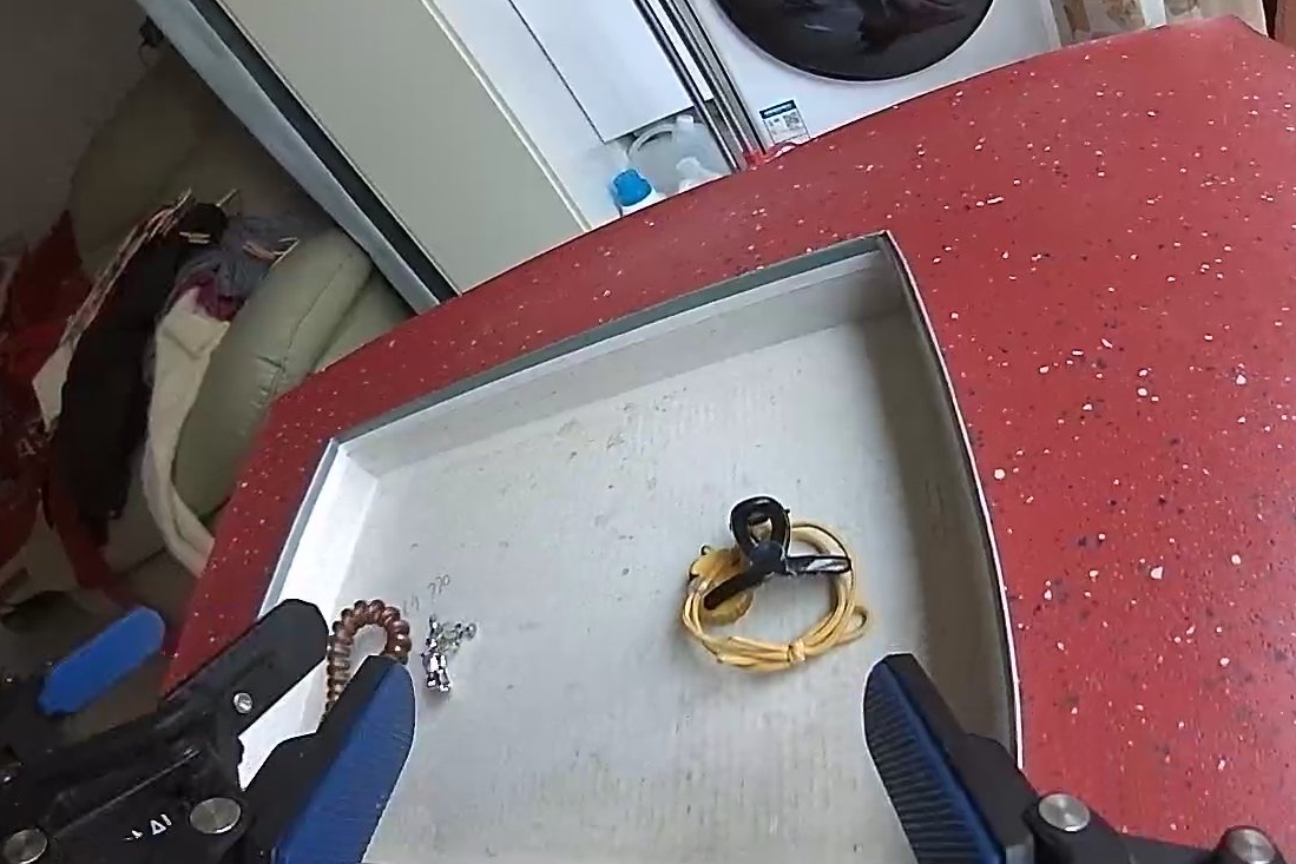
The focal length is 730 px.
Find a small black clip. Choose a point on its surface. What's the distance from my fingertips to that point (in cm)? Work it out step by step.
Where the fingertips would meet: at (641, 680), depth ≈ 12.9 cm
Small black clip: at (763, 528), depth ≈ 21.1 cm
Ahead = object depth − fingertip depth = 21.1 − 12.9 = 8.2 cm
Right of the fingertips ≈ 3.7 cm
Down from the fingertips ≈ -2.2 cm
Straight-line distance = √(ahead² + right² + down²) = √(8.2² + 3.7² + (-2.2)²) = 9.3 cm
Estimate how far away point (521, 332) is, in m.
0.399
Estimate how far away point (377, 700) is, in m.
0.105
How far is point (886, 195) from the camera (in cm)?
31.4
